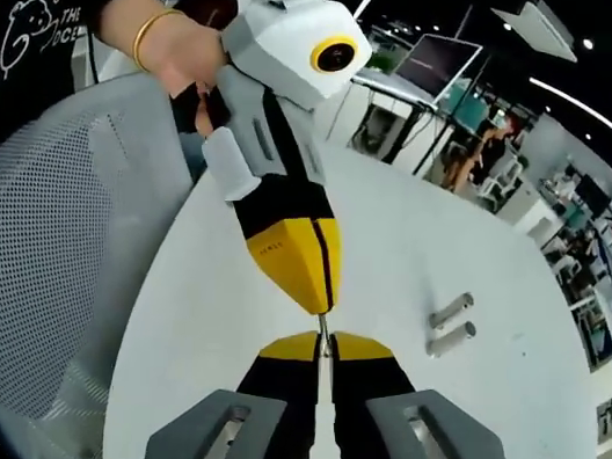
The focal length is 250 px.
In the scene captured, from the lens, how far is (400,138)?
2.662ft

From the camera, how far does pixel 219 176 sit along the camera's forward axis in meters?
0.100

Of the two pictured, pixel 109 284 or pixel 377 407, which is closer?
pixel 377 407

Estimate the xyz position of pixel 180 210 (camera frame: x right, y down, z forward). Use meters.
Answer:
(-0.160, -0.024, 0.285)

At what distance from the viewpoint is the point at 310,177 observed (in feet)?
0.446

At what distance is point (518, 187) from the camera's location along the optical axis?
2415mm

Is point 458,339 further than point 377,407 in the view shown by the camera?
Yes

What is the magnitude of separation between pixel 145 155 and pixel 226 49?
7.09 inches

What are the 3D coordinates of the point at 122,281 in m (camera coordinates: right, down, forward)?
(-0.191, 0.054, 0.199)

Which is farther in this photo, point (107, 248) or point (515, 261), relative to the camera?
point (515, 261)

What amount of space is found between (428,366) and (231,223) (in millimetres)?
290

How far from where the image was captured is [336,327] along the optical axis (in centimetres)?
23.6

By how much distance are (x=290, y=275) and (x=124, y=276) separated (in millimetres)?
208

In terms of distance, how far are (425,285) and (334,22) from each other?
33.5 cm

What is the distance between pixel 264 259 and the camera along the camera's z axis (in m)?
0.109

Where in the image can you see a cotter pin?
(323, 325)

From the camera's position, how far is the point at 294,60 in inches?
4.24

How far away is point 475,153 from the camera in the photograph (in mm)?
1651
